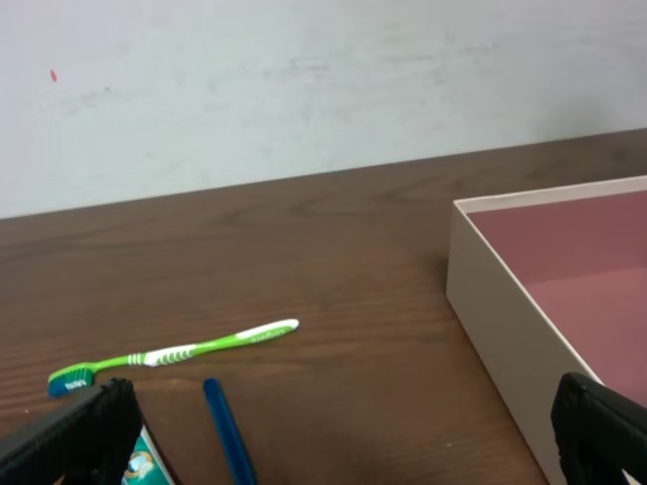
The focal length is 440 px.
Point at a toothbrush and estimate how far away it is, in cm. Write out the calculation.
Pixel: (72, 377)
Opposite edges: (49, 385), (291, 319)
Apparent span = √((291 - 49)² + (385 - 319)²) = 251 px
Real span ≈ 18.0 cm
Distance from the camera = focal length × real span / apparent span = 440 × 18.0 / 251 = 31.6 cm
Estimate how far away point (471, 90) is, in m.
0.597
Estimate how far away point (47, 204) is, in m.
0.576
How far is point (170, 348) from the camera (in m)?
0.334
